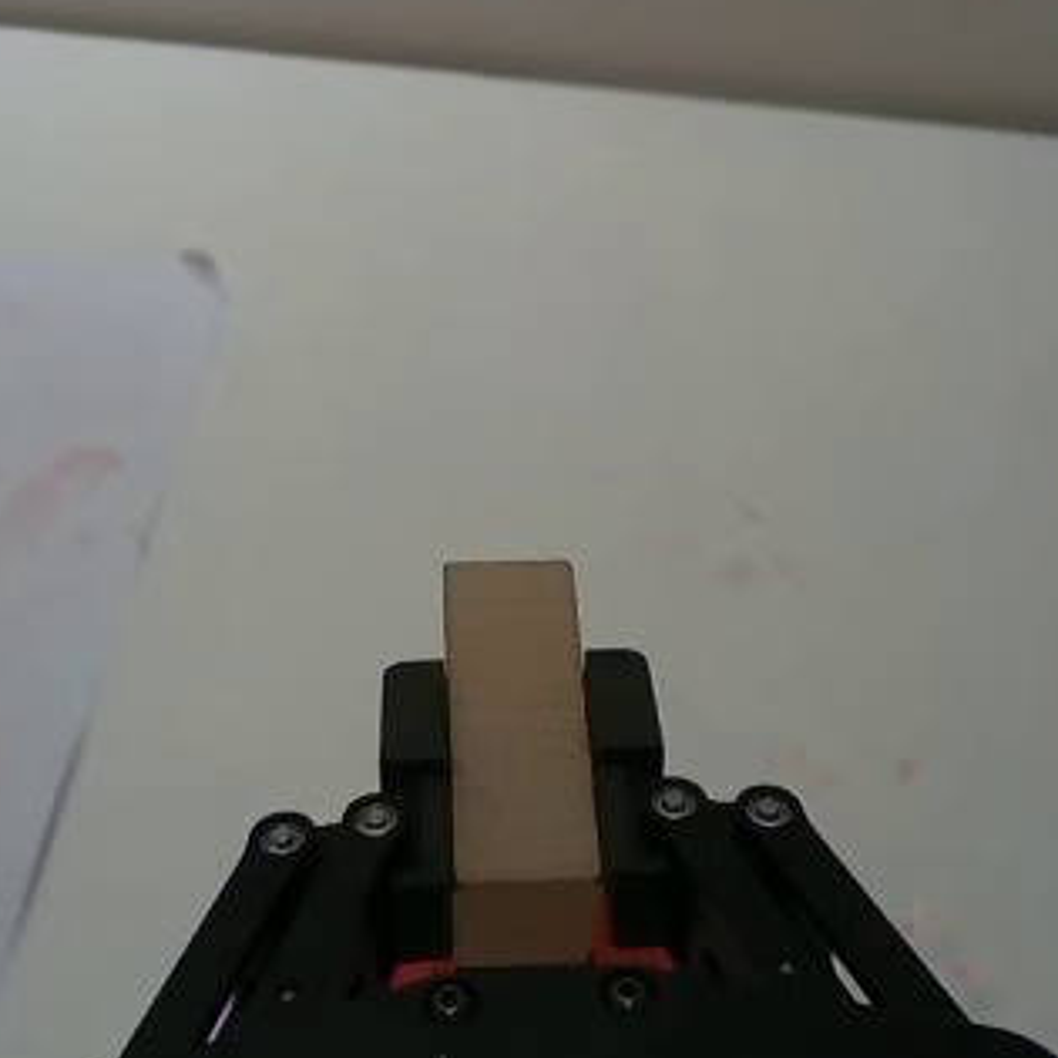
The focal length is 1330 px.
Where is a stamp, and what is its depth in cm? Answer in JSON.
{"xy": [515, 693], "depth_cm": 15.9}
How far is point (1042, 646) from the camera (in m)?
0.280
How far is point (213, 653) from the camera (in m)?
0.267
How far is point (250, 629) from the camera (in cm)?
27.2
